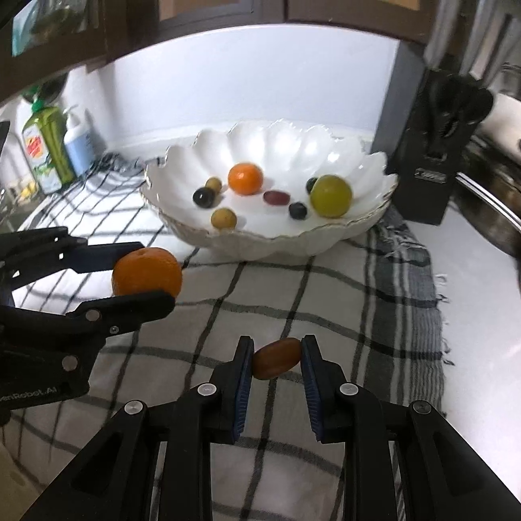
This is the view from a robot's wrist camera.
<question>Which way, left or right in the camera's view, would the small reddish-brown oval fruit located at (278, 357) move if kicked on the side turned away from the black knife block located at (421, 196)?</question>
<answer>Right.</answer>
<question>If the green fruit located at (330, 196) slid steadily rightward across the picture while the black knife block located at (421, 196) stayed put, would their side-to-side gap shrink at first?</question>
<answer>Yes.</answer>
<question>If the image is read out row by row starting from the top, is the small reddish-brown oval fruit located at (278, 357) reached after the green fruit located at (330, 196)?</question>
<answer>Yes.</answer>
